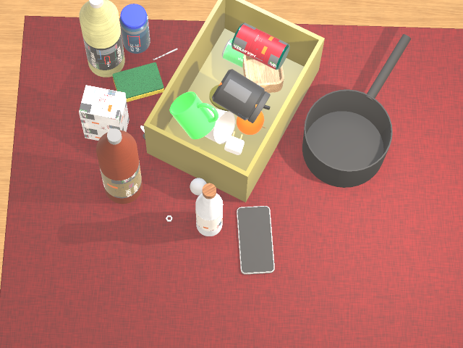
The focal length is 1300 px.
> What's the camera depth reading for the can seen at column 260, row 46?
~2.96 m.
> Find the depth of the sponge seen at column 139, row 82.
~3.07 m.
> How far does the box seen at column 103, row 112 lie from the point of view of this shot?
~2.90 m.
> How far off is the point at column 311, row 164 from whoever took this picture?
~2.99 m.
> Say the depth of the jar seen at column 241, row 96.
~2.90 m.
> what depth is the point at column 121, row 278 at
~2.93 m.
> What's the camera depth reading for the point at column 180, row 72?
~2.93 m.
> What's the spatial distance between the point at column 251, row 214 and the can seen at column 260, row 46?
~0.38 m.
